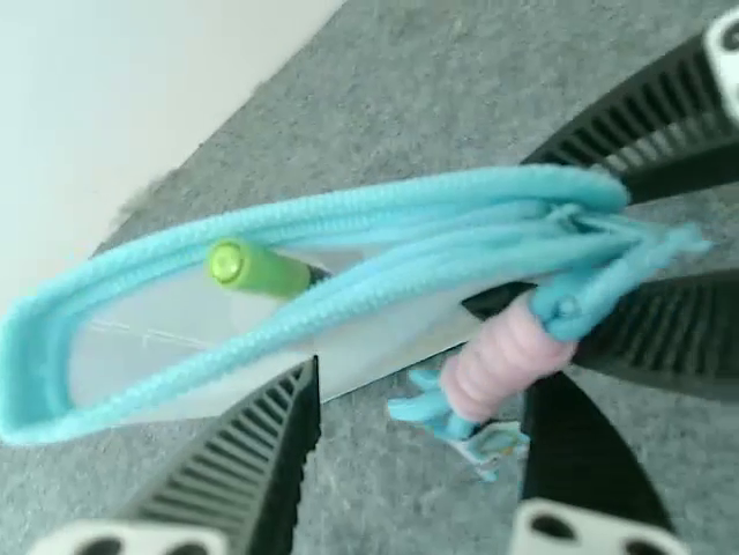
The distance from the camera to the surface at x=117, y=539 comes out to 6.9 cm.
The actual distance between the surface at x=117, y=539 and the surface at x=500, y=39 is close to 39.0 cm.
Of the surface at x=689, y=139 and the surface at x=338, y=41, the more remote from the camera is the surface at x=338, y=41.
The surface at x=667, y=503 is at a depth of 21.5 cm.
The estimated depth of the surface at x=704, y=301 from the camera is 8.6 cm.
